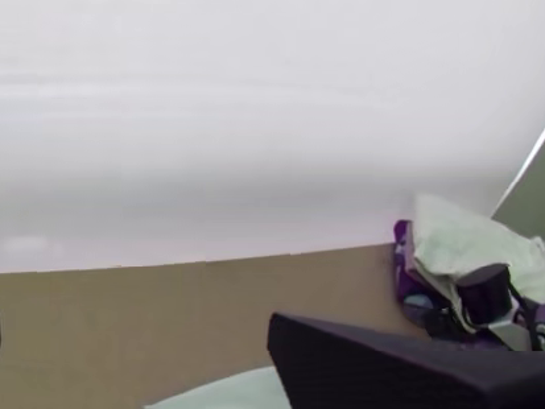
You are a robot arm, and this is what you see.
**Which has the larger depth value, pixel (165, 79) or pixel (247, 260)?**
pixel (247, 260)

**Which has the larger depth value, pixel (267, 250) or pixel (98, 377)?**
pixel (267, 250)

**How far away does pixel (320, 308) sit from the point where this was shot?**
approximately 26.1 inches

**Depth of pixel (457, 4) from the viewer?**
approximately 23.4 inches

